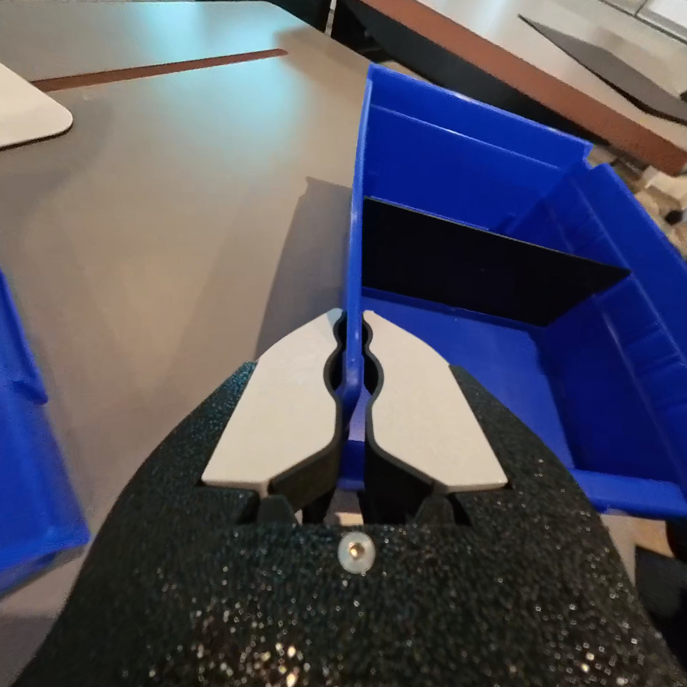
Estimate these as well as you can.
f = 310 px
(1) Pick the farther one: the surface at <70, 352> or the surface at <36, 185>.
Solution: The surface at <36, 185> is the farther one.
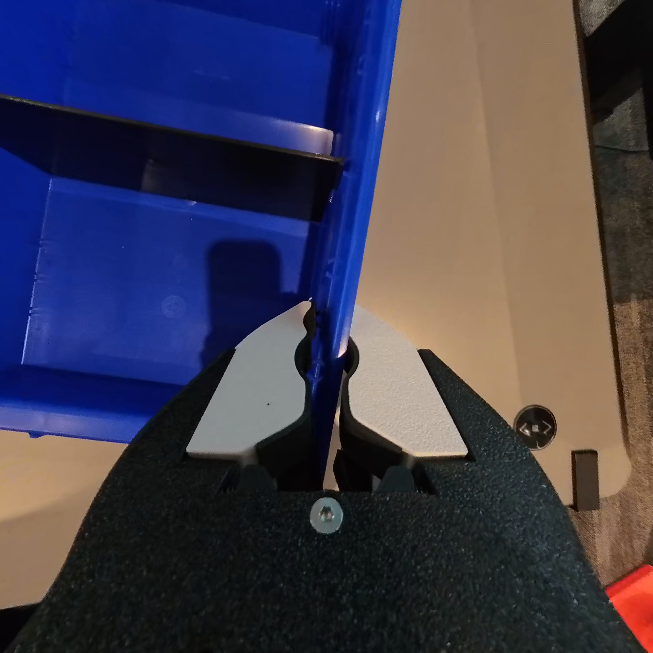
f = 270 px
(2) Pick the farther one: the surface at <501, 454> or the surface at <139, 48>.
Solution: The surface at <139, 48> is the farther one.
